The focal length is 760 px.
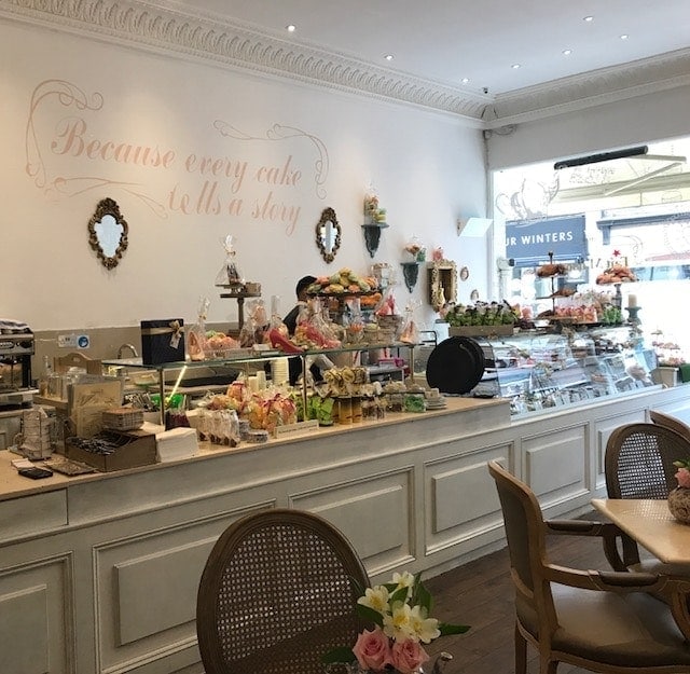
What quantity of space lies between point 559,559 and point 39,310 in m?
3.63

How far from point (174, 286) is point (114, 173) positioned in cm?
91

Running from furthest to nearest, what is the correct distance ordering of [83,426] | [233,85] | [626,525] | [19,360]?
[233,85]
[19,360]
[83,426]
[626,525]

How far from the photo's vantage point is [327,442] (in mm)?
3713

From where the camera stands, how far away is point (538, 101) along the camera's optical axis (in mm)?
7844

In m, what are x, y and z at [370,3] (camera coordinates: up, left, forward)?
(2.35, -0.18, 5.39)

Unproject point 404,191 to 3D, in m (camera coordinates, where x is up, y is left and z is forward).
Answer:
(1.43, -0.59, 7.50)

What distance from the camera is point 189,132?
18.9 feet

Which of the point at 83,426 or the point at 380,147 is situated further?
the point at 380,147

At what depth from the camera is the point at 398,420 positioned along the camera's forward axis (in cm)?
407

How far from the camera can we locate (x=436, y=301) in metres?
7.73

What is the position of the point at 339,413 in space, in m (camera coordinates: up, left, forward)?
(-0.39, 0.03, 3.91)

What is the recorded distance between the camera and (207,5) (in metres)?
5.36

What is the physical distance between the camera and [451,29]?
596cm

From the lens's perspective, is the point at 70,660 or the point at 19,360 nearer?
the point at 70,660

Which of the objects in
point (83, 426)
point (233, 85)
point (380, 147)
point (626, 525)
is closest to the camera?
point (626, 525)

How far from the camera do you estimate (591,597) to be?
2.75 m

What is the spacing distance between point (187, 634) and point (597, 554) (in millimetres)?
2658

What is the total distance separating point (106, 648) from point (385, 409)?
6.24ft

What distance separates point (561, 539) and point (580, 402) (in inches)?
42.5

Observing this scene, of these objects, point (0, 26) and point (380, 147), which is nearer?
point (0, 26)

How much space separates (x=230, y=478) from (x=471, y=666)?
1.32 metres

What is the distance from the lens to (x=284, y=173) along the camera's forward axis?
252 inches
